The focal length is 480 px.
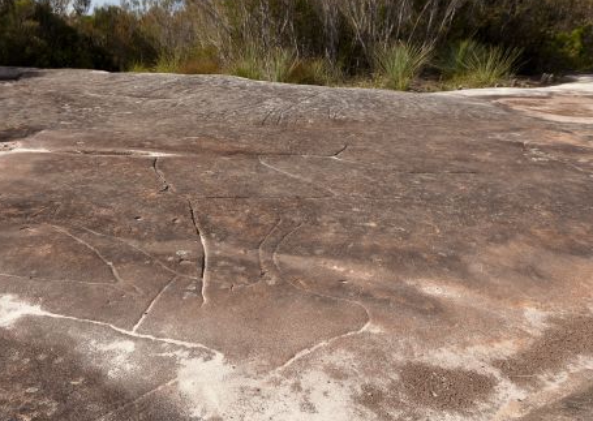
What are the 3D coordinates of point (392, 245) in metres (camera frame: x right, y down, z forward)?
(0.41, 0.15, 2.18)

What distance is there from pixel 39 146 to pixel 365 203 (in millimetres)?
2148

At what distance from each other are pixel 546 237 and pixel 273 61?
6214 mm

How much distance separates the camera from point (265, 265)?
1954 millimetres

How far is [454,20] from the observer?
398 inches

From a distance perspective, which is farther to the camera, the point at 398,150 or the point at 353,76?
the point at 353,76

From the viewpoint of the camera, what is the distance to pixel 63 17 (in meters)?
11.5

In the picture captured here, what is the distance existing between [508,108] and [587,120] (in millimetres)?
663

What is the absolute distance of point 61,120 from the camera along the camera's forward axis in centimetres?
362

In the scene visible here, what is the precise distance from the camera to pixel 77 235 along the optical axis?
2.02 metres

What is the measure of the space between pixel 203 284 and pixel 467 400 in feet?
3.02

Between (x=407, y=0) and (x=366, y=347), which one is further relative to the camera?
(x=407, y=0)

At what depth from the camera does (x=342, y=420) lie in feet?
4.30

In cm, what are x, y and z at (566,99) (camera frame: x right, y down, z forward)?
(301, -127, 582)

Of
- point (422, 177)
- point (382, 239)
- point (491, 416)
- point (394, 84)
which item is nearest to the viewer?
point (491, 416)

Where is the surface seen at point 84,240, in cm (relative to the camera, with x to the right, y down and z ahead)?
(-92, 13, 199)

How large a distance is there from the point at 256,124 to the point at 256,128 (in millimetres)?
115

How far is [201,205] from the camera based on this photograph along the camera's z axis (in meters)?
2.40

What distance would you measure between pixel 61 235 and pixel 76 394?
946 millimetres

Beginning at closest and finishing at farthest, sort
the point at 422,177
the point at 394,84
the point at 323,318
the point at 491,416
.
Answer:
the point at 491,416, the point at 323,318, the point at 422,177, the point at 394,84

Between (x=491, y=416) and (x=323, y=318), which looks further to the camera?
(x=323, y=318)

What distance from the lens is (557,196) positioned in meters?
2.85

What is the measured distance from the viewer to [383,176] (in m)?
2.98
